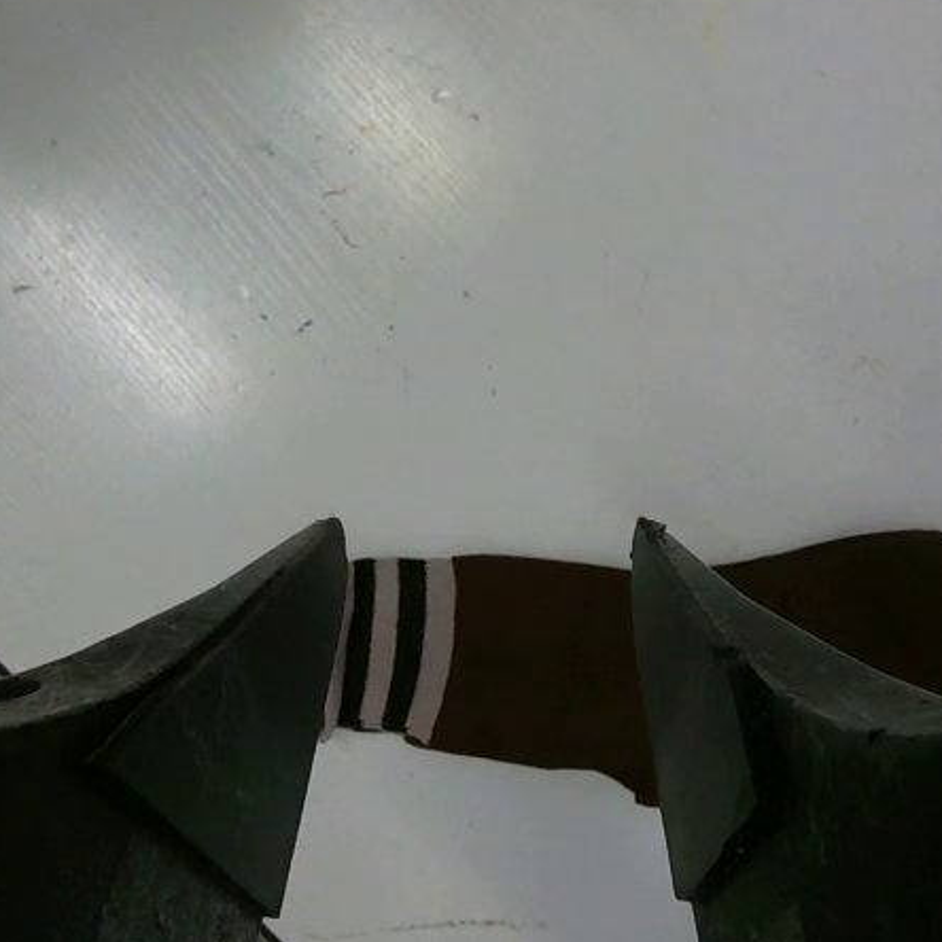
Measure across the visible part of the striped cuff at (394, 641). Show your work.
Real size: about 6.8 cm
Endpoints: (382, 728), (406, 560)
Size in the image = sqrt((406 - 382)^2 + (728 - 560)^2) = 170 px
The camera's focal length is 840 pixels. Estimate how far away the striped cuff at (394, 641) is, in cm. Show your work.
Depth = focal length * real size / size in the image = 840 * 6.8 / 170 = 33.6 cm
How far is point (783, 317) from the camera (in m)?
0.329
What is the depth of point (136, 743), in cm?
7.0
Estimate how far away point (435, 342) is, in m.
0.325
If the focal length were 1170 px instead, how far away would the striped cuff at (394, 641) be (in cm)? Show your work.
Depth = focal length * real size / size in the image = 1170 * 6.8 / 170 = 46.8 cm
